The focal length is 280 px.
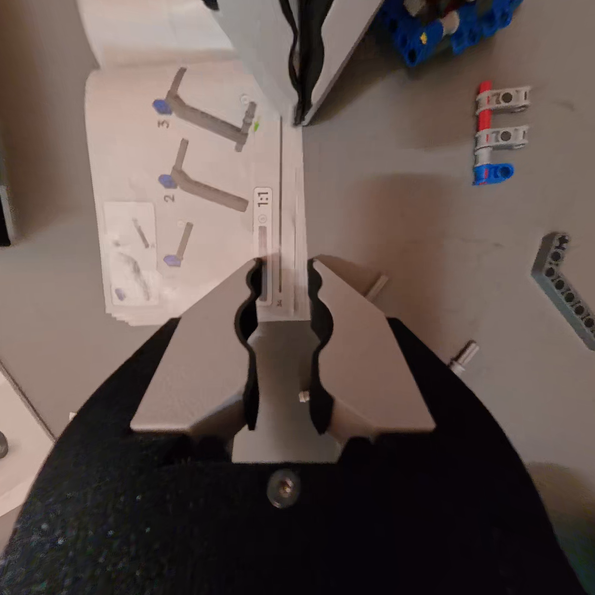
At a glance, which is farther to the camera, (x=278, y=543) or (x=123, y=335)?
(x=123, y=335)

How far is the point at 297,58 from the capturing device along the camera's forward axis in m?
0.134

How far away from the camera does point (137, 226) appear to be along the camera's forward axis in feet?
0.502

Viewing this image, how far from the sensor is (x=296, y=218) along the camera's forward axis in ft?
0.498

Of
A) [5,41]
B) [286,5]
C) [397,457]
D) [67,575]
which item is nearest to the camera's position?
[67,575]

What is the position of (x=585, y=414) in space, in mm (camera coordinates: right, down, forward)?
(153, 61, 160)

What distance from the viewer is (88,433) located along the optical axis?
0.199 feet

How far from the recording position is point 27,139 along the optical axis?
0.488ft

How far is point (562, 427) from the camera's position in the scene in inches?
6.33

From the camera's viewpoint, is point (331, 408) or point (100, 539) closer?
point (100, 539)

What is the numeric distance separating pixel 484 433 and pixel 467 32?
0.153 m

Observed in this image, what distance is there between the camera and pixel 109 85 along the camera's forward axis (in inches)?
5.57

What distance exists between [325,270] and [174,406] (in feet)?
0.256

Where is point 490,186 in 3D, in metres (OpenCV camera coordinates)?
(0.098, -0.057, 0.148)

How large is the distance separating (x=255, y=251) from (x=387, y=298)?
7.6 cm

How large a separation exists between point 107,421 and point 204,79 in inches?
6.34

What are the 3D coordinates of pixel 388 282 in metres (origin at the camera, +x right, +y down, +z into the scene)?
(0.048, -0.009, 0.155)

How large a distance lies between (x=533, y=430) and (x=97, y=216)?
10.49 inches

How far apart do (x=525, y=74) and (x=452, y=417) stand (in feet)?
0.565

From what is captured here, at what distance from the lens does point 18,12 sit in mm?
141

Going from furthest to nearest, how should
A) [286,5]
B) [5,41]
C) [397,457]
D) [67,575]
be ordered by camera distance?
1. [5,41]
2. [286,5]
3. [397,457]
4. [67,575]

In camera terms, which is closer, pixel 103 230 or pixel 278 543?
pixel 278 543

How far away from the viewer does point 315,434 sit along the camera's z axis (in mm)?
165
